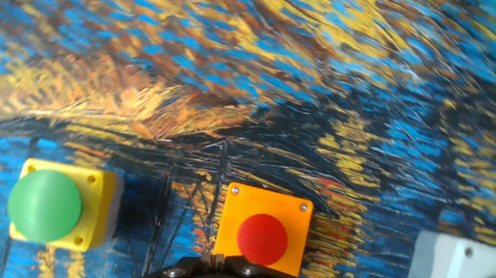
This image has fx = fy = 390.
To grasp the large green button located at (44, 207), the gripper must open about 6 cm.
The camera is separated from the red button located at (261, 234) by 30 cm.
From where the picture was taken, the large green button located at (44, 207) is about 31 cm away.
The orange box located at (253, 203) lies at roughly 33 cm from the camera.
